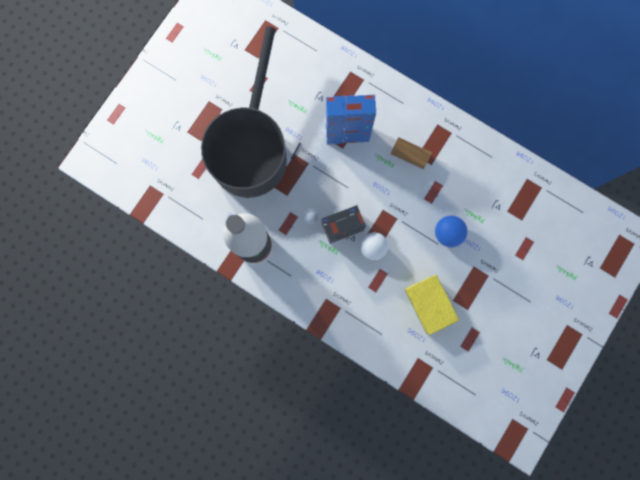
The box at x=350, y=118 has a depth from the camera of 112 centimeters.
In the comparison between the spot at x=183, y=303 and the spot at x=283, y=208, the closer to the camera is the spot at x=283, y=208.
Seen from the camera, the ball at x=374, y=246 lies at a depth of 118 centimeters.
Checking the pot at x=247, y=141 against the spot at x=547, y=81, the farther from the camera turns out to be the spot at x=547, y=81.
From the camera's viewpoint, the closer of the spot at x=399, y=320 and the spot at x=490, y=106 is the spot at x=399, y=320.
The spot at x=124, y=110 has a depth from the camera of 128 centimeters.
